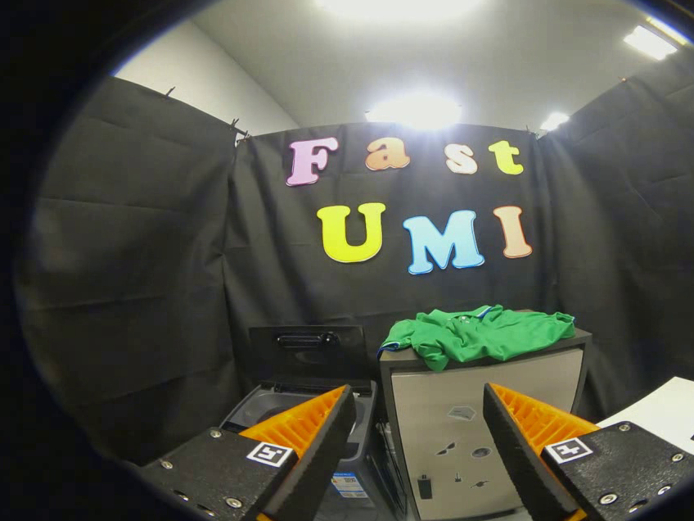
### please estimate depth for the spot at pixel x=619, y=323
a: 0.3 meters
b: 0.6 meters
b

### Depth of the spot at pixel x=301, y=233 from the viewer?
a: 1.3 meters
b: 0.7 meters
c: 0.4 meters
a

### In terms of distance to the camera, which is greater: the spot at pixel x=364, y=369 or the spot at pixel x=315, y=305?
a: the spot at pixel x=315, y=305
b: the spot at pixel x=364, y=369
a

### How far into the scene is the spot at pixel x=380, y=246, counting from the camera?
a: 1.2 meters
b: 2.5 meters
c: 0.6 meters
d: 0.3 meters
a

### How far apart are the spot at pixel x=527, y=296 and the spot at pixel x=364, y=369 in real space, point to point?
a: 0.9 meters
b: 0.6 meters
a

